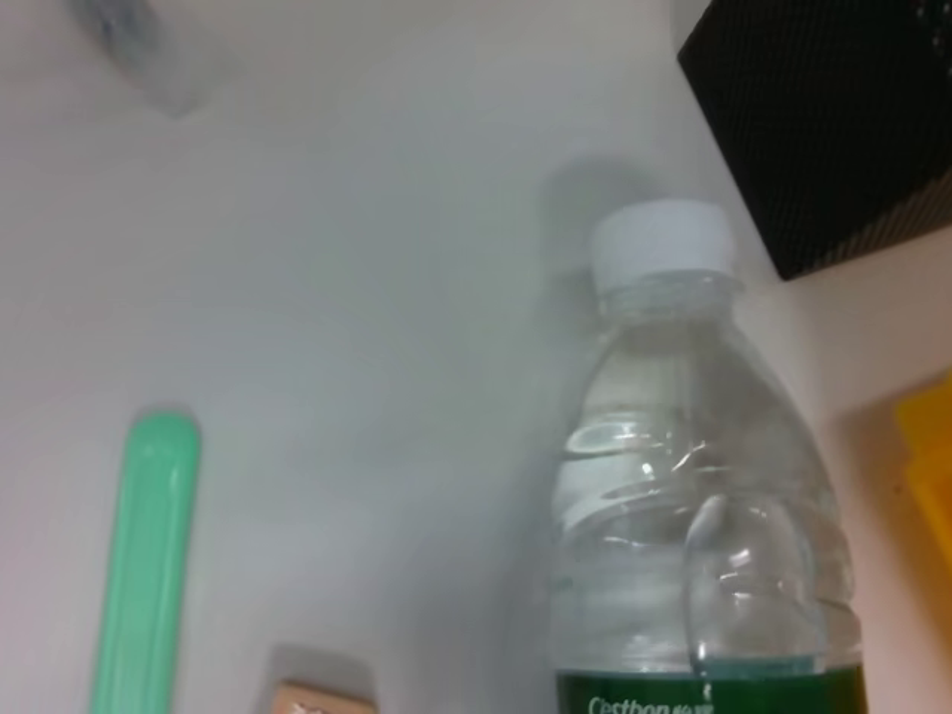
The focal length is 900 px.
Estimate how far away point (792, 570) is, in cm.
16.7
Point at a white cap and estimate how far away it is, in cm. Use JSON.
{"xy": [659, 237], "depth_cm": 19.5}
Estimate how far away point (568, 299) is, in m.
0.23
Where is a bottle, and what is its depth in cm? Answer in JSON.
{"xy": [702, 583], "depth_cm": 16.4}
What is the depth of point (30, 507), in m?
0.20
